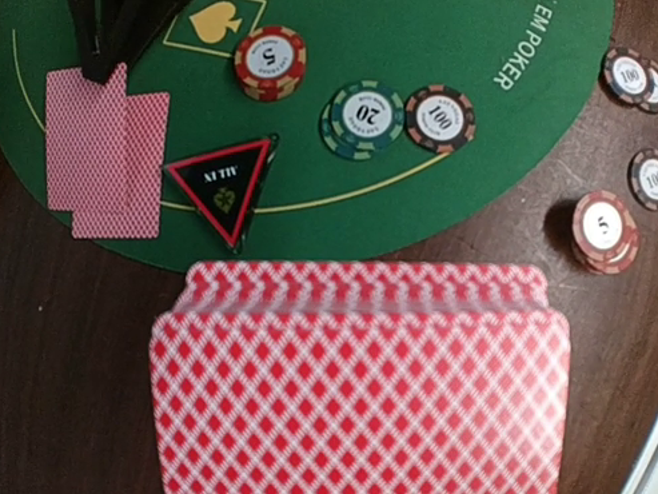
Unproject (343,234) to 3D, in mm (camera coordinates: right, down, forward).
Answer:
(8, -7, 242)

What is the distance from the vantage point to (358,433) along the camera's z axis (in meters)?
0.060

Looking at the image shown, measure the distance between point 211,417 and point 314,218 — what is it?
7.38 inches

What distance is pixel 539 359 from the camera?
0.059 m

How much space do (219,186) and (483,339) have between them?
0.200 metres

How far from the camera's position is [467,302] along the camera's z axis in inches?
2.56

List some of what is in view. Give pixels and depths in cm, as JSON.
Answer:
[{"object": "red-rimmed black triangle", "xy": [223, 183], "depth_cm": 23.6}]

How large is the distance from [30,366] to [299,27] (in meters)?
0.282

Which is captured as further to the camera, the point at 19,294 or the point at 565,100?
the point at 19,294

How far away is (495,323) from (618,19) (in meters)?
0.299

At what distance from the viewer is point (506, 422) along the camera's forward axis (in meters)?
0.059

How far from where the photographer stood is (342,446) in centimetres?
6.0

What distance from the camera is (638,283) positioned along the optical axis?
0.762ft

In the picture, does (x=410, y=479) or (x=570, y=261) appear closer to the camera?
(x=410, y=479)

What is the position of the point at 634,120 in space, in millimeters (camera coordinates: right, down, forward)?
(194, -85, 235)

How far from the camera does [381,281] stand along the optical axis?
0.236 ft

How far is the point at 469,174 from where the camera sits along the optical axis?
0.784 feet
